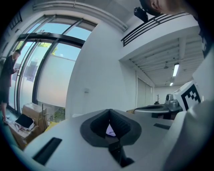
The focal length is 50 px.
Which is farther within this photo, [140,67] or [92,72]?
[140,67]

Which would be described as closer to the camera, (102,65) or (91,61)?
(91,61)

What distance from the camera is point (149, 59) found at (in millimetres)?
1440

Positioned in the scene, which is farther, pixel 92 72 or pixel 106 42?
pixel 106 42

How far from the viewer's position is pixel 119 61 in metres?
1.584

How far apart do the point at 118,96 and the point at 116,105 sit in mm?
262

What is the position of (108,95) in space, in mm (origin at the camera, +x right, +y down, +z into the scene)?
(18, 260, 1225)

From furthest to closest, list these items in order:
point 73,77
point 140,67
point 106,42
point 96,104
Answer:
point 140,67, point 106,42, point 96,104, point 73,77

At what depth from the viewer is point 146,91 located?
3.046m

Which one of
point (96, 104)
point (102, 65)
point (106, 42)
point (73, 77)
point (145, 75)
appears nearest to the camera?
point (73, 77)

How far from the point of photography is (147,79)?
298.7cm

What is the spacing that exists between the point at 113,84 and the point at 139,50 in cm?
118.9

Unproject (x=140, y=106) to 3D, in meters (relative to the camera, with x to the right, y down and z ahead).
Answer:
(1.783, 1.157, 2.338)

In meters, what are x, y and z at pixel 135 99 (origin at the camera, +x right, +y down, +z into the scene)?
(1.136, 0.630, 1.887)

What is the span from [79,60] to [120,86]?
126.4cm

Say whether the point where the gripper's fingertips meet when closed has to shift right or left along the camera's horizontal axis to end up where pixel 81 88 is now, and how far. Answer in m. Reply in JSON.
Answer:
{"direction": "left", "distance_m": 0.531}

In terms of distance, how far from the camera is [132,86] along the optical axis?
1.847m

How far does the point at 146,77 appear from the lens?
9.106 ft

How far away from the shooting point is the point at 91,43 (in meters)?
1.095

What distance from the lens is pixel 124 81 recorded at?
1.594 m

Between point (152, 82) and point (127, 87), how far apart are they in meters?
3.859

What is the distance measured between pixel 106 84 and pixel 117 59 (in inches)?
37.35

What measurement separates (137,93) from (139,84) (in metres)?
0.612

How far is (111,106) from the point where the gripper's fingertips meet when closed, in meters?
1.219

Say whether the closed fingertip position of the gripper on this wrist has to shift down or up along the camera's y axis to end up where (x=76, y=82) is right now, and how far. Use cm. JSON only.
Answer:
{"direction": "up", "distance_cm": 8.9}

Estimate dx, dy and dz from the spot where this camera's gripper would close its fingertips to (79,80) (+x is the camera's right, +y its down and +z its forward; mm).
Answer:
(-571, -136, 798)

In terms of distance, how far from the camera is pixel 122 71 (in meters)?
1.627
